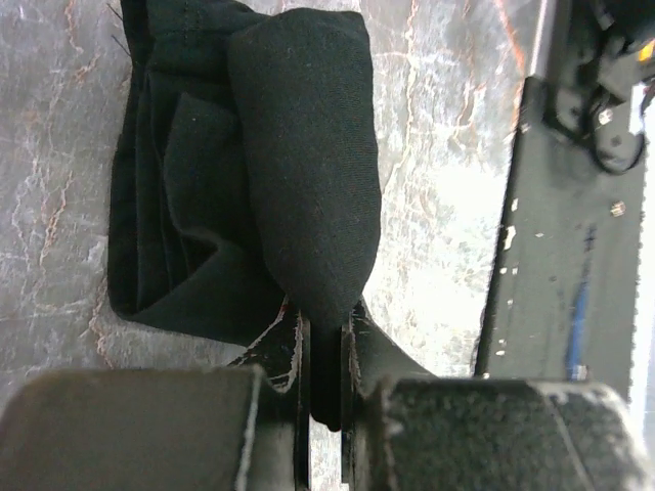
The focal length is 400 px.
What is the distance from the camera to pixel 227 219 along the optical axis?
0.377 feet

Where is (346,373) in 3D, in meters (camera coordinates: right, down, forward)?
(0.002, 0.023, 0.074)

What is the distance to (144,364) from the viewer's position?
0.425 ft

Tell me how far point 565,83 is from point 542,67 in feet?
0.059

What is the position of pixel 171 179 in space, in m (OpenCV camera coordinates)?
(-0.044, -0.018, 0.109)

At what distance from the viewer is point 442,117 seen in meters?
0.196

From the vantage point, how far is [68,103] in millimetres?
127

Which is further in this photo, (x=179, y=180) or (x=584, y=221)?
(x=584, y=221)

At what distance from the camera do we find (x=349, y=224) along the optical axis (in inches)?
4.26

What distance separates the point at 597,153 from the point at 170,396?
254mm

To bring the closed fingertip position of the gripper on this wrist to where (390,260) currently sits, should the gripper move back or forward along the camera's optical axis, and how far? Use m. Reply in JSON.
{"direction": "forward", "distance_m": 0.025}

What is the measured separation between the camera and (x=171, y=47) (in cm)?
12.0

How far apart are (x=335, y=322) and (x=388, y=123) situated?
110 mm

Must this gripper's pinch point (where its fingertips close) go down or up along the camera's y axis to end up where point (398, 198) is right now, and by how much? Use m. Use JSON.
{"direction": "up", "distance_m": 0.040}

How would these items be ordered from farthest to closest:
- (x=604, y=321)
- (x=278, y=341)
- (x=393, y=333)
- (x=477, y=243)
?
(x=604, y=321) → (x=477, y=243) → (x=393, y=333) → (x=278, y=341)

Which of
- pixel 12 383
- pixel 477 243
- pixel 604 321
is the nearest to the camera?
pixel 12 383

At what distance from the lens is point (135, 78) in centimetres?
13.4

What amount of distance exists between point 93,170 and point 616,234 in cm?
27.4

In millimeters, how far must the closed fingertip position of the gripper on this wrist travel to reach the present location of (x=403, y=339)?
46

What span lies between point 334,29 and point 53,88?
91 mm

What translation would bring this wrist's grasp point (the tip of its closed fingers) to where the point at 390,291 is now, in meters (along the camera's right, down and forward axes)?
(0.026, 0.000, 0.024)

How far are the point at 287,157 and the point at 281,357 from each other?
52mm

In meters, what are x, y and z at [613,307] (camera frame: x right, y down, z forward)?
(0.165, 0.035, 0.233)

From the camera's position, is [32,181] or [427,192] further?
[427,192]

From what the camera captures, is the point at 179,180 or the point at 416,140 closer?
the point at 179,180

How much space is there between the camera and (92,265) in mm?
126

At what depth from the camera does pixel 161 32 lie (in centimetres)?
11.9
